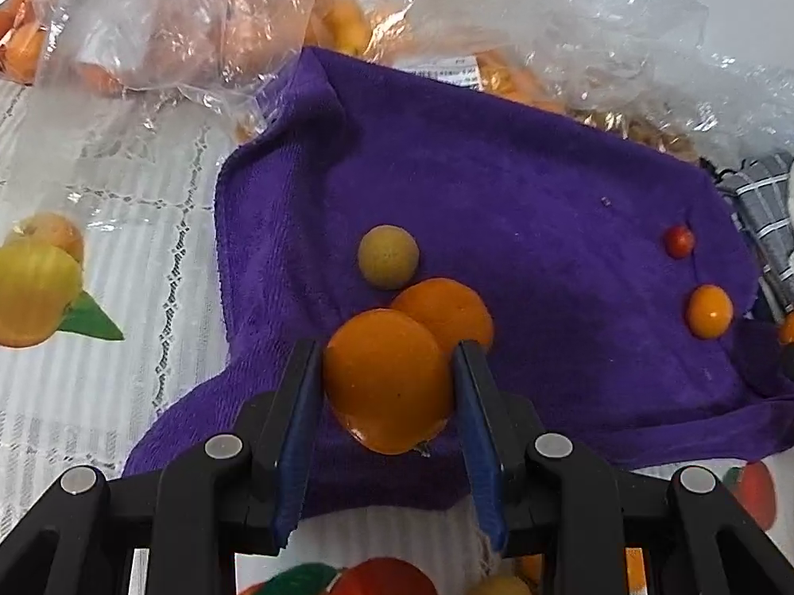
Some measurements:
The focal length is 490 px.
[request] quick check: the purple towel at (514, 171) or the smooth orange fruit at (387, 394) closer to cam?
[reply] Should be the smooth orange fruit.
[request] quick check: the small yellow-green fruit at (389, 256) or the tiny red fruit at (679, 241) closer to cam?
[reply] Should be the small yellow-green fruit.
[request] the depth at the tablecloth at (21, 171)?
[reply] I'd estimate 19.2 centimetres.
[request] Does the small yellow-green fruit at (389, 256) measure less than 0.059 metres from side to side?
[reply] Yes.
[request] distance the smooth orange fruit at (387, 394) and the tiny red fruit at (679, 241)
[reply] That's roughly 27.9 centimetres.
